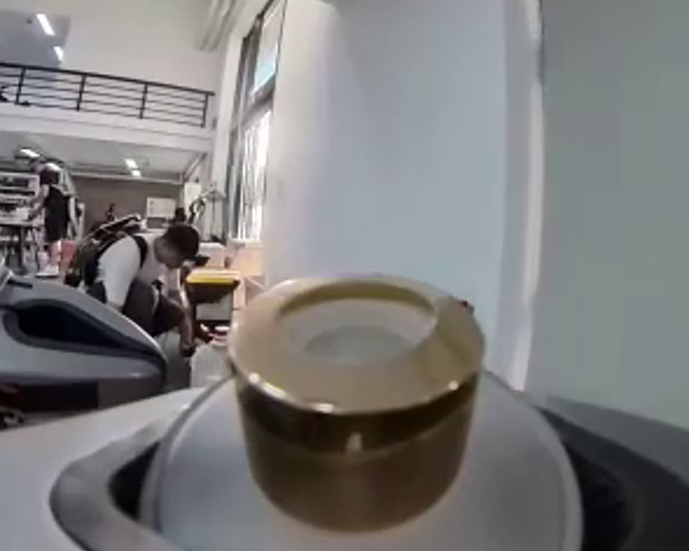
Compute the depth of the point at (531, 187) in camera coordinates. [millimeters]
~1071 mm
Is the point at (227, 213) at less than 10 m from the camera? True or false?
true
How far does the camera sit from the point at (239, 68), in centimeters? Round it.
~580 cm
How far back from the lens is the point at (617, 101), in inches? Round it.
~32 in
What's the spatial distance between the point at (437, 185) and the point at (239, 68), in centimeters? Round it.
~619 cm
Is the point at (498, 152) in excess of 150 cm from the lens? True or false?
false
